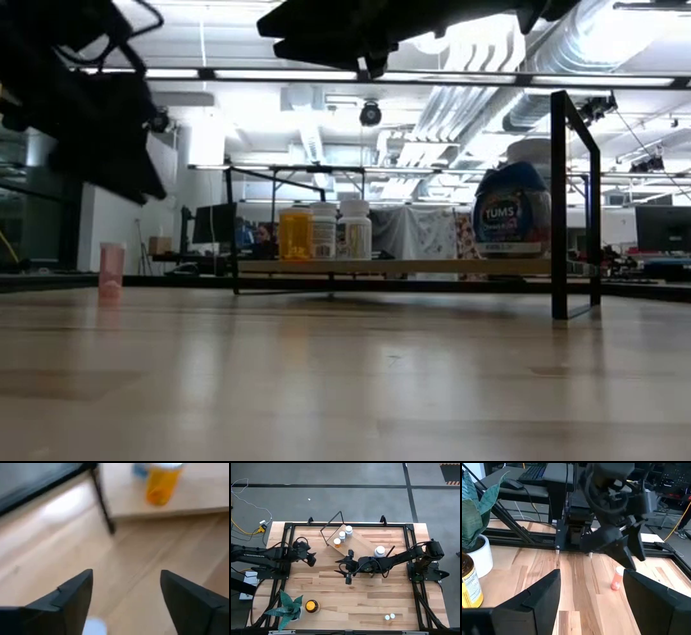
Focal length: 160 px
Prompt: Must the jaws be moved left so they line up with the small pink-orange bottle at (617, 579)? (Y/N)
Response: N

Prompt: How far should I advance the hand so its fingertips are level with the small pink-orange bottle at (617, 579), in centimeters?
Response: approximately 24.2 cm

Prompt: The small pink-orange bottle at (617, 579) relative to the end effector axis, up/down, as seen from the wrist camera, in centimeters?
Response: down 15.4 cm

